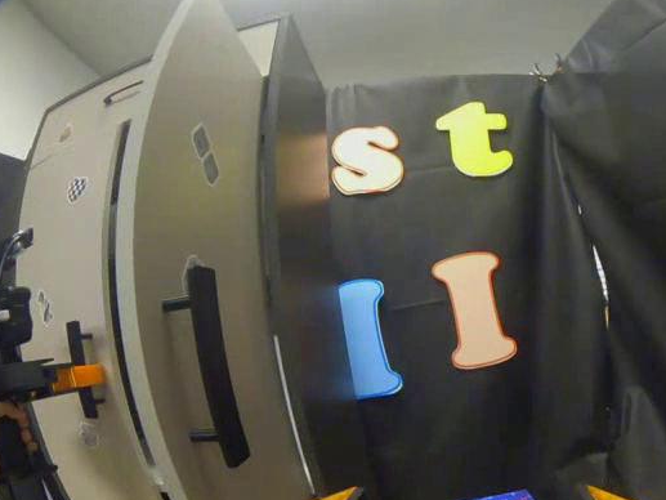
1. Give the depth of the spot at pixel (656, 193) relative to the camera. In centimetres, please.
56.2 centimetres
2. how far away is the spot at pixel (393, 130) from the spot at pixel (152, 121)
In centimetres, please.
94.2 centimetres
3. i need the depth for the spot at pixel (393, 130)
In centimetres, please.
111.3 centimetres
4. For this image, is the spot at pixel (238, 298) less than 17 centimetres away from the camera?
No
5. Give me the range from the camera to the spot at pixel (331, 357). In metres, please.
0.616 metres
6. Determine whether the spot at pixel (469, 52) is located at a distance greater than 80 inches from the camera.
No
